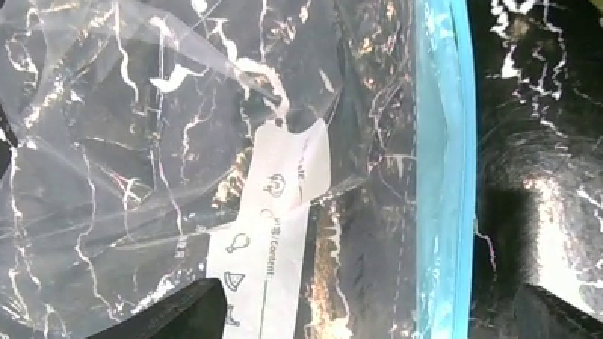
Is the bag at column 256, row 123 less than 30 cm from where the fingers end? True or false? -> True.
